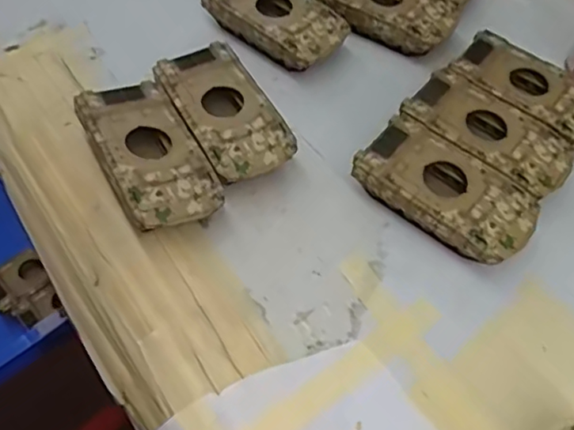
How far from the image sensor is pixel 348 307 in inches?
11.42

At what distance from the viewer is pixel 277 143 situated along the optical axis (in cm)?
31.8

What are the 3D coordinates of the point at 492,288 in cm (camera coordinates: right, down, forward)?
(10.8, 3.9, 29.8)

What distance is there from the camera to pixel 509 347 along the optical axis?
28.1cm

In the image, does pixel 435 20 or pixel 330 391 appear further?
pixel 435 20

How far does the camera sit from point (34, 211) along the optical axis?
31.7 centimetres

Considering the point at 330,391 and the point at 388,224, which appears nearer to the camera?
the point at 330,391

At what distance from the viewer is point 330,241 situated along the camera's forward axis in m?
0.310

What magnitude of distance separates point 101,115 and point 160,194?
0.198ft

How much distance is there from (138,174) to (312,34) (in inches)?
6.07

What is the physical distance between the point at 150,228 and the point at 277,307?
0.247 ft

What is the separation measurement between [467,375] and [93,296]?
18.7 centimetres

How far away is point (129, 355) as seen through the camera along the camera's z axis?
26.9cm

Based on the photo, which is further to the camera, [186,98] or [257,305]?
[186,98]

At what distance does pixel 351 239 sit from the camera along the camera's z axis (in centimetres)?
31.2

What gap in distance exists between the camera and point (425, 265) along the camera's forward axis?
304 mm

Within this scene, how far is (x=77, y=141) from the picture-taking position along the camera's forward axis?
326 millimetres

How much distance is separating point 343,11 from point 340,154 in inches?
4.37

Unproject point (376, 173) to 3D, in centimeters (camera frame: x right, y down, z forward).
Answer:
(4.9, -2.3, 30.7)

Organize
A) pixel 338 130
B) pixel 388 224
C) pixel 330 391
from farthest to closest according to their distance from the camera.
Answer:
pixel 338 130 → pixel 388 224 → pixel 330 391

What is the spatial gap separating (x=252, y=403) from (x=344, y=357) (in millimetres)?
49

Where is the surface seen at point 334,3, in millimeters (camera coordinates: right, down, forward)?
(33, -145, 388)

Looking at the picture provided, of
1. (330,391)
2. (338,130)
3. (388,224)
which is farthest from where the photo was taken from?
(338,130)
